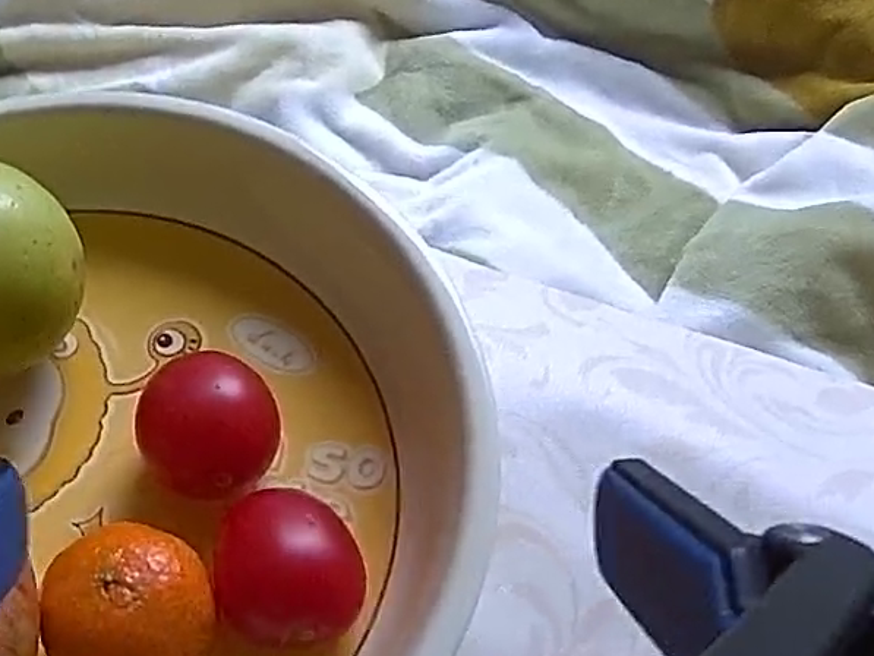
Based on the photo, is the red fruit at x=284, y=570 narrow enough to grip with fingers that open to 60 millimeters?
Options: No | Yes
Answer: Yes
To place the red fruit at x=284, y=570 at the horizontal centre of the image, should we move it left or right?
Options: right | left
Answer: right
